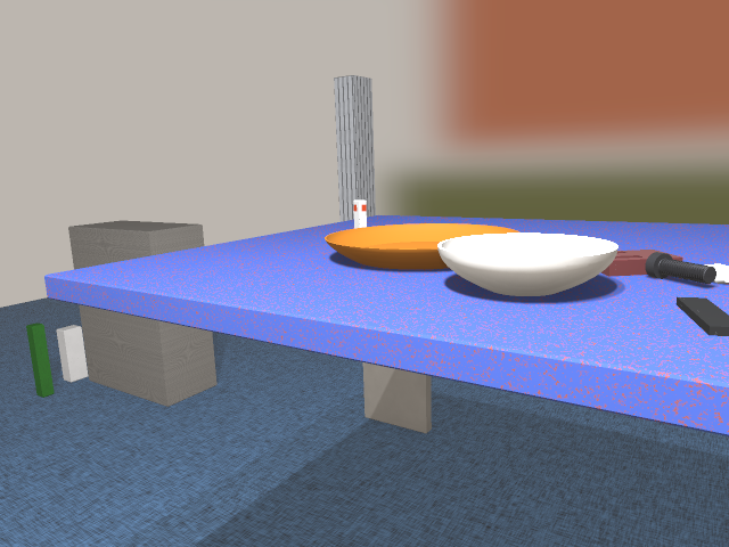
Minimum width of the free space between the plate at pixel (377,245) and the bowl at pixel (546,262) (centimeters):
0.9
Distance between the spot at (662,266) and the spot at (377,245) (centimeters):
36.0
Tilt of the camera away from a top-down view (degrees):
79
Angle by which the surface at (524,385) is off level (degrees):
90
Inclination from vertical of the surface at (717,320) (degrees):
90
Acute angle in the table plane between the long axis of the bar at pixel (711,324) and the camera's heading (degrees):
16
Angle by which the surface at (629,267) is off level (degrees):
90
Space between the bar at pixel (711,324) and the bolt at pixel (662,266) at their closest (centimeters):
5.8
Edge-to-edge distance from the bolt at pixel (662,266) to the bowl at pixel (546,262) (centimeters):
5.4
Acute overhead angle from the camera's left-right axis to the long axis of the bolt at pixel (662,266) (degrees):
71
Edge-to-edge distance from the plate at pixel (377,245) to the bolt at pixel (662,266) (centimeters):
13.9
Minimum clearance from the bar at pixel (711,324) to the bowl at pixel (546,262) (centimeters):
5.5
